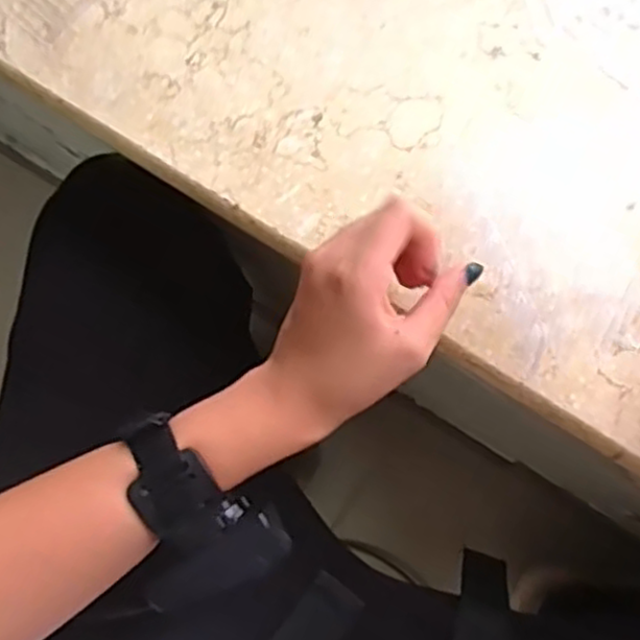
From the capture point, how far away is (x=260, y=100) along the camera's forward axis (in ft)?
1.48

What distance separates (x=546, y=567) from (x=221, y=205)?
631 mm

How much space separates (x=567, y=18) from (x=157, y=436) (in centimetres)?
34.3

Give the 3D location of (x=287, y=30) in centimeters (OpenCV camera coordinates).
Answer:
(-1.9, -17.8, 46.0)

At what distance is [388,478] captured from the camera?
93.4 centimetres

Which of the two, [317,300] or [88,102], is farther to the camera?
[88,102]

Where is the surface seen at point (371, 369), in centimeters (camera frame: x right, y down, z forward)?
(2.5, 2.3, 35.4)

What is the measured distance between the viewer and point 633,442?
0.40 m

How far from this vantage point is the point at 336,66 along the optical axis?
452mm

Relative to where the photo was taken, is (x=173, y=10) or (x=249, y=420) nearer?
(x=249, y=420)

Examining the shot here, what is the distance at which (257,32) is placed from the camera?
0.46m

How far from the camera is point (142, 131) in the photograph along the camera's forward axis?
1.478 feet

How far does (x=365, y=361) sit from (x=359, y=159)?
14.4 cm

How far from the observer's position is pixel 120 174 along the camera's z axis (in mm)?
546

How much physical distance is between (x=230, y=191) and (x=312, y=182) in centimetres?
4.8

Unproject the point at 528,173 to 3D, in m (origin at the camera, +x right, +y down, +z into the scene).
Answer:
(0.123, -0.086, 0.431)

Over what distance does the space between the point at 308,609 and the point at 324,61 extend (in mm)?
326

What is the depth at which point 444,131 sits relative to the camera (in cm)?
44.0

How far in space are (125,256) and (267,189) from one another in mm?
170

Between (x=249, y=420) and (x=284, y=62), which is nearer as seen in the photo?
(x=249, y=420)

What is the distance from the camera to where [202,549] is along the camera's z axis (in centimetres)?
38.2
